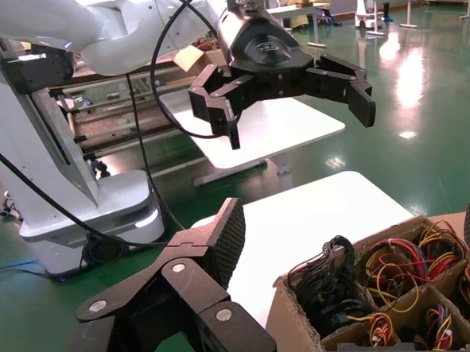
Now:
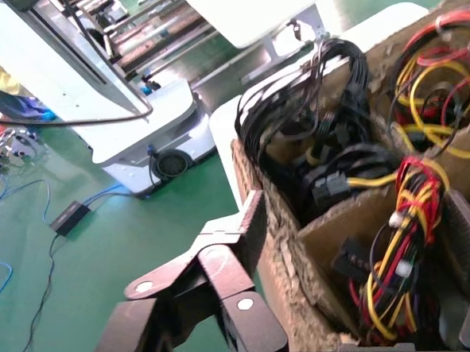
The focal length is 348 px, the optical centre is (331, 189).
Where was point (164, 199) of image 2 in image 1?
[83, 284]
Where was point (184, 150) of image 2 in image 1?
[123, 238]
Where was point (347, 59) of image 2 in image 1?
[344, 247]
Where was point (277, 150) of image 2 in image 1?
[304, 292]
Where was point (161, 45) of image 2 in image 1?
[129, 137]
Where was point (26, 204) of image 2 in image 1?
out of view
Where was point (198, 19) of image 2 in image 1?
[170, 124]
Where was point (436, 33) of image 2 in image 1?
[388, 244]
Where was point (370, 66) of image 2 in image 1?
[355, 253]
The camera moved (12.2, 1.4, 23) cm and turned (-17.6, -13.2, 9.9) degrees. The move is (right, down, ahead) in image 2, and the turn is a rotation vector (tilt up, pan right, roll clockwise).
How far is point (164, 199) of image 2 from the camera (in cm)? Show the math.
In image 1: (83, 284)
Lens distortion: small
Without the rotation = (83, 284) rotated by (17.6, 13.2, -9.9) degrees = (204, 199)
Parallax in x = 204 - 164 = 40 px
Pixels from centre = 204 - 331 = -127 px
Depth = (focal length * move right - pixels from centre * move ahead) / parallax = (348 * 12.2 - (-127) * 23) / 40 = (4245.6 - (-2921)) / 40 = 7166.6 / 40 = 179.2 cm
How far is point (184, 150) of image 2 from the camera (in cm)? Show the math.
In image 1: (123, 238)
Lens distortion: small
Without the rotation = (123, 238) rotated by (17.6, 13.2, -9.9) degrees = (223, 156)
Parallax in x = 223 - 184 = 39 px
Pixels from centre = 223 - 331 = -108 px
Depth = (focal length * move right - pixels from centre * move ahead) / parallax = (348 * 12.2 - (-108) * 23) / 39 = (4245.6 - (-2484)) / 39 = 6729.6 / 39 = 172.6 cm
